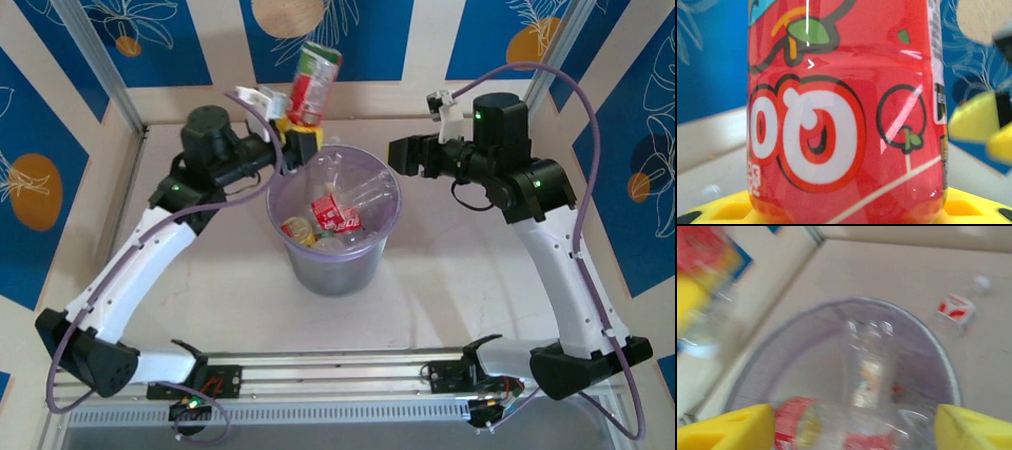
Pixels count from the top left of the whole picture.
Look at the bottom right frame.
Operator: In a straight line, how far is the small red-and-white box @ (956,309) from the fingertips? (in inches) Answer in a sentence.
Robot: Measured from the fingertips, the small red-and-white box @ (956,309) is 17.2 in away.
